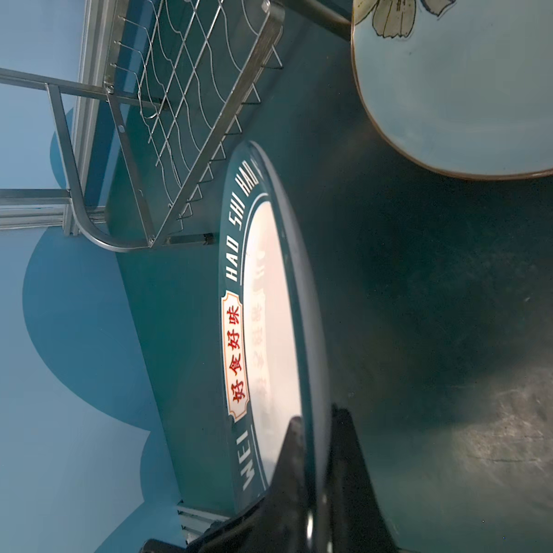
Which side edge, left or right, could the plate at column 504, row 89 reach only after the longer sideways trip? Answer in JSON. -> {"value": "left"}
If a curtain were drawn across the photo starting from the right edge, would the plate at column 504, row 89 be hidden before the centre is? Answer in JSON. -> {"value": "yes"}
